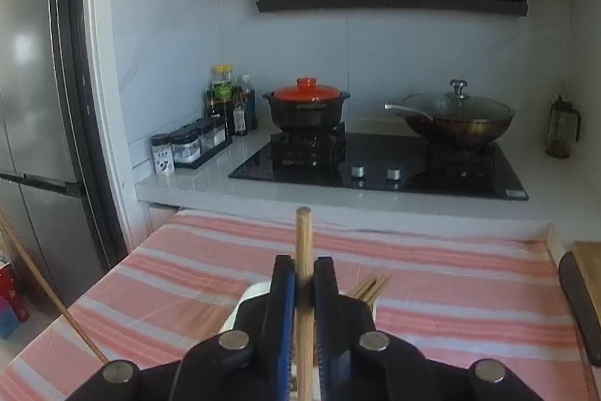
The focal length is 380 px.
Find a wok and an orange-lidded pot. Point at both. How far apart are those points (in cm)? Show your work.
Wok: pixel (458, 117), depth ≈ 83.1 cm
Orange-lidded pot: pixel (306, 104), depth ≈ 99.5 cm
Offset in the image plane ≈ 36.0 cm
Depth offset = 99.5 − 83.1 = 16.4 cm
Distance = √(offset in the image plane² + depth offset²) = √(36.0² + 16.4²) = 39.6 cm
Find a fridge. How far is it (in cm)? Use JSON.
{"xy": [21, 49], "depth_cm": 87.9}
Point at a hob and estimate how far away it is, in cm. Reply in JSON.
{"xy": [382, 172], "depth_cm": 95.5}
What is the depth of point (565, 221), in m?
0.654
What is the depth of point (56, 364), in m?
0.434
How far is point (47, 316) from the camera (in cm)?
144.1
